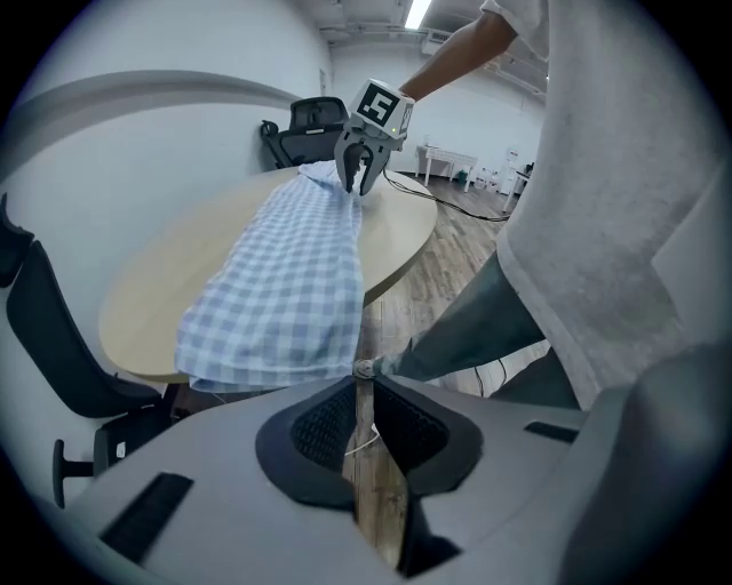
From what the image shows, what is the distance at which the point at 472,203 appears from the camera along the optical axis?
253.3 cm

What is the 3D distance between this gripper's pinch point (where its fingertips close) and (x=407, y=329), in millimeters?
916

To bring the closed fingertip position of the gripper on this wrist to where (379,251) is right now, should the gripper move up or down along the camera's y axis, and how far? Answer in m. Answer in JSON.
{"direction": "up", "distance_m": 0.104}

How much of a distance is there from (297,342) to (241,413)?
0.081 m

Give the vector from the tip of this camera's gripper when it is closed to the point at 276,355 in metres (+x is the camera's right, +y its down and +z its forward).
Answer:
(-0.081, -0.001, 0.018)

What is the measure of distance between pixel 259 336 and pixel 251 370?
0.029 meters

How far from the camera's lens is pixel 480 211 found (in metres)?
2.299

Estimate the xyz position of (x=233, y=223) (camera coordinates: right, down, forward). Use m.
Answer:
(-0.273, -0.144, 0.295)

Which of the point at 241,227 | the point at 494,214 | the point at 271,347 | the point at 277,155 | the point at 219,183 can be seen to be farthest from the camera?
the point at 494,214

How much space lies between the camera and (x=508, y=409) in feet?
0.170

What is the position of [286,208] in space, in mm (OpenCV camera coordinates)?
(-160, -172, 315)

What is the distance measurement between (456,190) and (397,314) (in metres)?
3.440

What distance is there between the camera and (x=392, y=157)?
129.34 inches

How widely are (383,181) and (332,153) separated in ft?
2.262

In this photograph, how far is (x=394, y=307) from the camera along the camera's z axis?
3.536 feet

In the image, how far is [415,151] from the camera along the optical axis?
3.138 m

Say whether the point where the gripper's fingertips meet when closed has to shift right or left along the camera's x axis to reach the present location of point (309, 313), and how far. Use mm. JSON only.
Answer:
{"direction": "left", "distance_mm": 57}

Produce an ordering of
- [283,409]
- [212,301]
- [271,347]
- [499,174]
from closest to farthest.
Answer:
[283,409], [271,347], [212,301], [499,174]

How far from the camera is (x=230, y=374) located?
11.4 centimetres

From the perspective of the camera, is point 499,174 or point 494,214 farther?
point 499,174

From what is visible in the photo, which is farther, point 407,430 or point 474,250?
point 474,250

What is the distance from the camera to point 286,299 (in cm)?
15.7

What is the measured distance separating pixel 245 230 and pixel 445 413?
1.178 ft

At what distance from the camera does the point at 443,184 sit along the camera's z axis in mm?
3223

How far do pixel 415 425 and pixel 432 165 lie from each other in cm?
471.5

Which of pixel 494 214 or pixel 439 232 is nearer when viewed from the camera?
pixel 439 232

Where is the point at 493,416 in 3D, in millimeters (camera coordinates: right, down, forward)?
(52, 50, 52)
